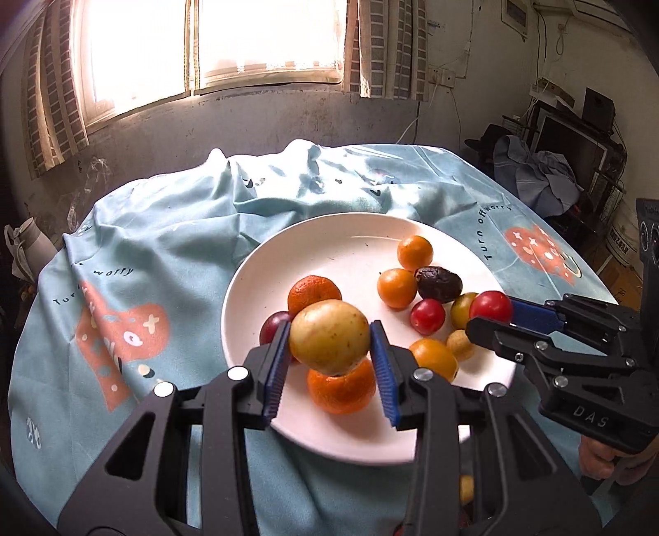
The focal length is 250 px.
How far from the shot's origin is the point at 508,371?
14.4 centimetres

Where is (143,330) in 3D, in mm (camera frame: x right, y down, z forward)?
(-168, 62, 177)

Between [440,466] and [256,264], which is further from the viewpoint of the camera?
[256,264]

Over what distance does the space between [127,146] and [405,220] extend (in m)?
1.006

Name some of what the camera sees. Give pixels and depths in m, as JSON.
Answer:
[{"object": "light-blue printed cloth", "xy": [173, 248], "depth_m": 0.226}, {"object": "yellow fruit", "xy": [328, 336], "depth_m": 0.102}]

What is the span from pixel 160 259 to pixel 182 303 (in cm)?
5.6

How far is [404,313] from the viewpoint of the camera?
0.728 ft

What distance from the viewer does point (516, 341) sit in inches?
3.92

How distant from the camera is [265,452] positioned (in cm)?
12.3

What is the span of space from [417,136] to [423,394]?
1.151 m

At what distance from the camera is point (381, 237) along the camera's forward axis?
0.285m

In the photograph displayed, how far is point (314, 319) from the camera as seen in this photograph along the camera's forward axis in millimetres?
107

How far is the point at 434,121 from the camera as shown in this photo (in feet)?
3.145

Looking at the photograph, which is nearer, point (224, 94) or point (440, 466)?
point (440, 466)

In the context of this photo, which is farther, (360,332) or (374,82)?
(374,82)

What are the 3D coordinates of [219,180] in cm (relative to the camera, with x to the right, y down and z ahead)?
(-18.3, -13.4, 37.7)

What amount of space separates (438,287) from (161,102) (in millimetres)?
967

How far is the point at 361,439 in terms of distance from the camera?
134mm
